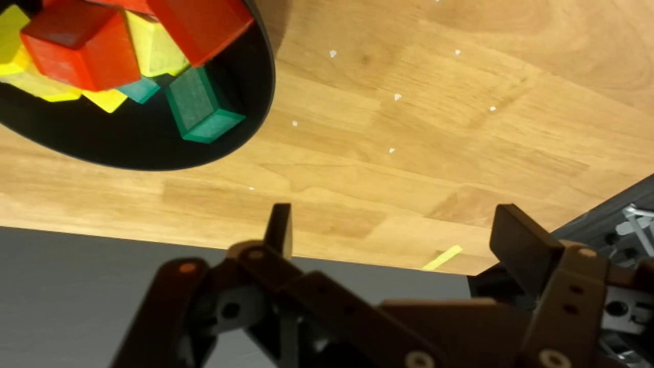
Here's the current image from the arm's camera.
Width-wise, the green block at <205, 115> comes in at 0.035 m.
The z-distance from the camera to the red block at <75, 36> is 0.185 m.
